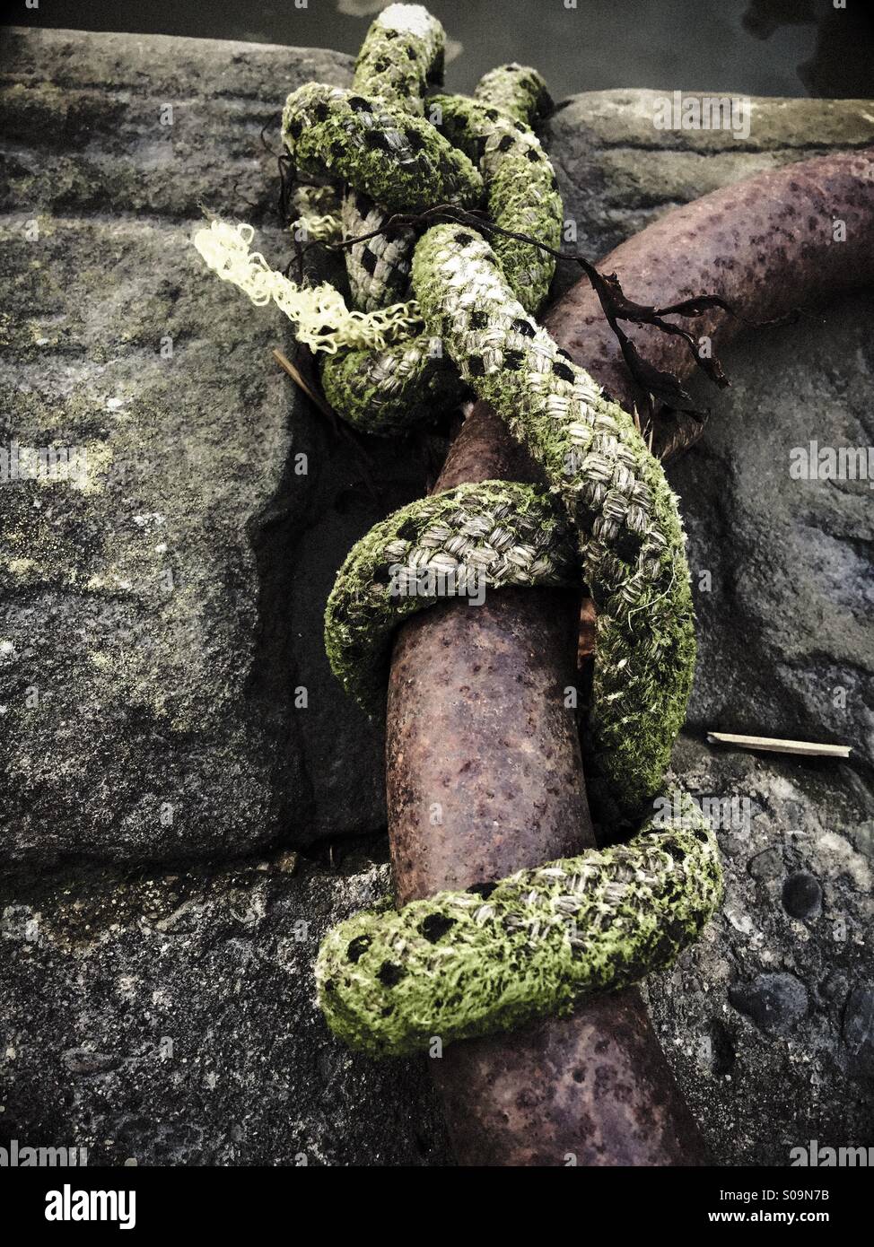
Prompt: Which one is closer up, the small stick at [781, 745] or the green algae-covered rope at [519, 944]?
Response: The green algae-covered rope, I think.

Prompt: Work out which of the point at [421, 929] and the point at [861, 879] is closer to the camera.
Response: That would be the point at [421, 929].

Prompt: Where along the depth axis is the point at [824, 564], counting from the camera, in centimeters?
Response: Roughly 38.2 centimetres.

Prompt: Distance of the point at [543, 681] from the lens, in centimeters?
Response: About 30.1 centimetres.

